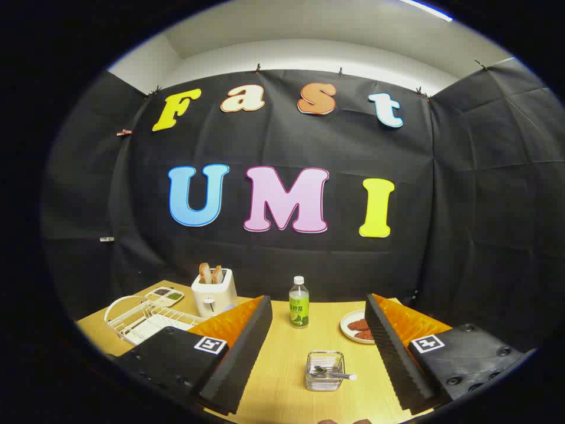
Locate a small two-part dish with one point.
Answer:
[165,294]

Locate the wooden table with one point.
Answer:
[282,377]

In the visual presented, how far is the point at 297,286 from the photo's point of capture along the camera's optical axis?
1.679ft

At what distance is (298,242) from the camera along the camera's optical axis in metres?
0.789

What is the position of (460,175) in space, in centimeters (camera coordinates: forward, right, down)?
(61.4, 83.4, -22.2)

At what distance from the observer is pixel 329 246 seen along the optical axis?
2.566ft

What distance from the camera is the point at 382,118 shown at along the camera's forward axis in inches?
30.65

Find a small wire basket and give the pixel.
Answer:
[324, 371]

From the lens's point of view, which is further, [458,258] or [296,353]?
[458,258]

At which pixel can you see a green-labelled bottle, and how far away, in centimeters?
(298, 304), 49.0 centimeters

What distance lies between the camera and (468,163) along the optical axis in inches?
22.01

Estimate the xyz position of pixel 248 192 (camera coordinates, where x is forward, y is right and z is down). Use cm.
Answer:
(80.5, -14.7, -9.5)

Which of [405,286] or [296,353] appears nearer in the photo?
[296,353]

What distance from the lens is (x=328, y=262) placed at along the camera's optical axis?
780 millimetres

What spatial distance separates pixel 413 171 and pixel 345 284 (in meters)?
0.718

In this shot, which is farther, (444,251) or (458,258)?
(444,251)

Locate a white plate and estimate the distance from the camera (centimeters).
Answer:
(345, 323), 49.2 centimeters

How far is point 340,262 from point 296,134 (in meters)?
0.680

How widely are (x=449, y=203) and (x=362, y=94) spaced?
2.642ft

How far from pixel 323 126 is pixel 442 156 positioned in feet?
2.185

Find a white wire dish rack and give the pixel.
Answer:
(147,321)

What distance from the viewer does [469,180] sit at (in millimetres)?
562

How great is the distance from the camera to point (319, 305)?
2.187 feet
